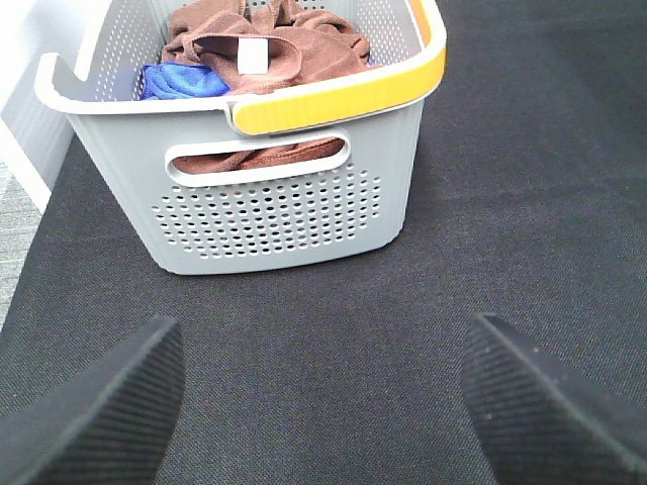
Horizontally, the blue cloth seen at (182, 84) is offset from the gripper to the left.
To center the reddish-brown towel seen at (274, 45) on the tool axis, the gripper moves 3.8 centimeters left and 5.9 centimeters up.
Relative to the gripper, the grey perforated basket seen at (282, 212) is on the left.
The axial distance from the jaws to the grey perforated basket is 25.2 centimeters.
